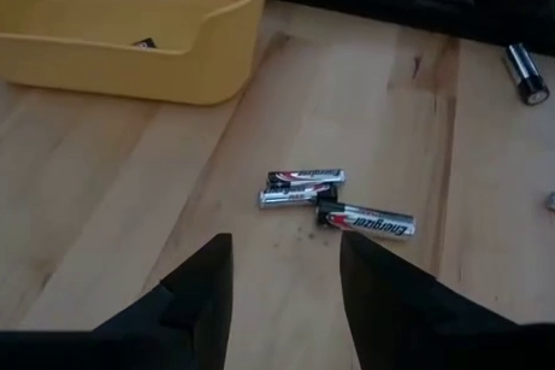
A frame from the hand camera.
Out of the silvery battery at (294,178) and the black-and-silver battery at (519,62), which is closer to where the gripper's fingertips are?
the silvery battery

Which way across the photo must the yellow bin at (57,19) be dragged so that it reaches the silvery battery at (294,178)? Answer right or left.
right

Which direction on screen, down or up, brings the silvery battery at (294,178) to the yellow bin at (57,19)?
up

